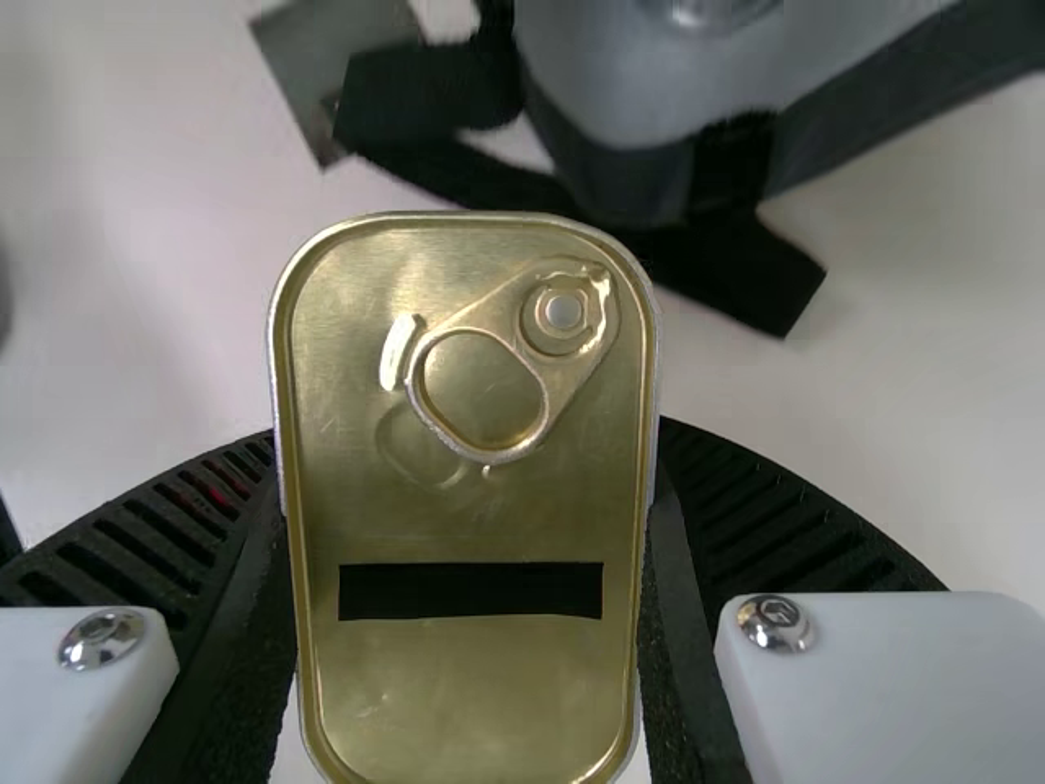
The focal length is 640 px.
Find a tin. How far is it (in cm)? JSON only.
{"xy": [472, 678], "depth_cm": 9.5}
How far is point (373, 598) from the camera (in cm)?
9.3
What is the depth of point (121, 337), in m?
0.238
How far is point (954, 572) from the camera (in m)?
0.220
